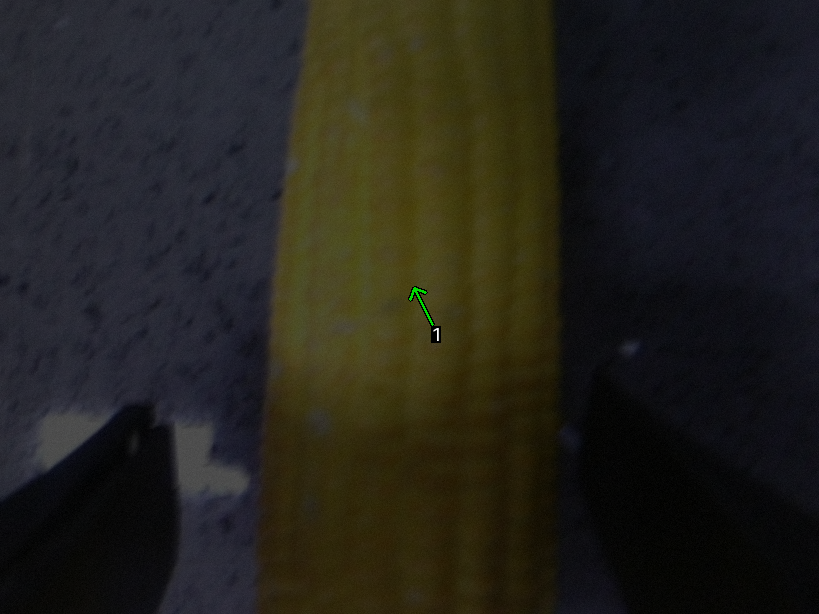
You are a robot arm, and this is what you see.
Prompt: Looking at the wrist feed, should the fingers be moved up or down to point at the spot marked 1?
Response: up

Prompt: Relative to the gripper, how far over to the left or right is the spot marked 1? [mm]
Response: right by 5

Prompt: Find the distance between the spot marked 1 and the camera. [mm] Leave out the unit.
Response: 99

